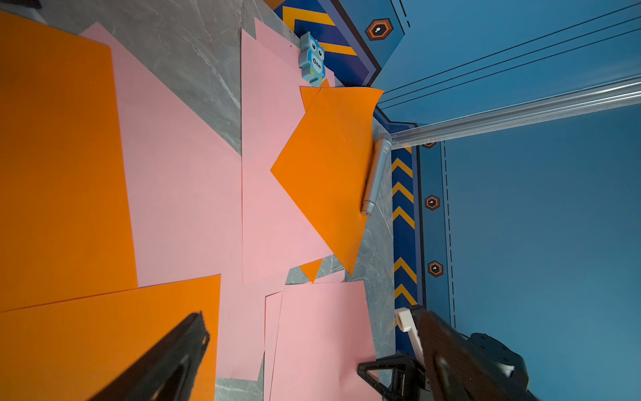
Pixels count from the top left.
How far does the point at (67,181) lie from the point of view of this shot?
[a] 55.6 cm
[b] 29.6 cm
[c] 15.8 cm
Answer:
c
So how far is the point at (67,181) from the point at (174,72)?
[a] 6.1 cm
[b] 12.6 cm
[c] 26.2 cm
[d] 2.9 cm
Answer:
b
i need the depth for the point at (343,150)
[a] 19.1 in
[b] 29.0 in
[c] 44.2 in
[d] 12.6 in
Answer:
a
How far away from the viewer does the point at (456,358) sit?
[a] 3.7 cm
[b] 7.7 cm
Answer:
b
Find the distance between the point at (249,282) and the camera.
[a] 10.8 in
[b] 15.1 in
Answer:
a
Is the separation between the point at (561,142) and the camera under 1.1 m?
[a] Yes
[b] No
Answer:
a
